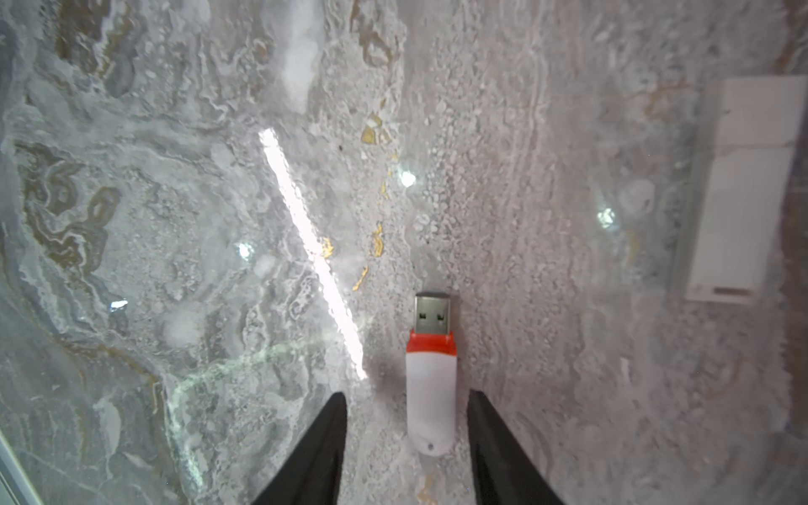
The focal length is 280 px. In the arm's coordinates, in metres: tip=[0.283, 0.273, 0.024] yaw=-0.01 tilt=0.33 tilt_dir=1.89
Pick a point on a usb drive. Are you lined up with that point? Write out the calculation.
Usb drive: pixel (430, 394)
Spot straight below the gripper: (407, 402)
Gap right in the picture ≈ 0.008 m
Gap up in the picture ≈ 0.004 m
Picture right, in the arm's axes = (cos(yaw), sin(yaw)) = (cos(-0.01), sin(-0.01)) = (1.000, -0.010)
Picture up, in the arm's axes = (-sin(yaw), cos(yaw)) = (0.010, 1.000)
Move = gap right × picture right + gap up × picture up = 0.008 × (1.000, -0.010) + 0.004 × (0.010, 1.000) = (0.008, 0.004) m
New position = tip + move = (0.283, 0.273) + (0.008, 0.004) = (0.291, 0.277) m
Distance to move = √(0.008² + 0.004²) = 0.009 m
Lined up (within 0.02 m)? 0.009 < 0.02, so yes
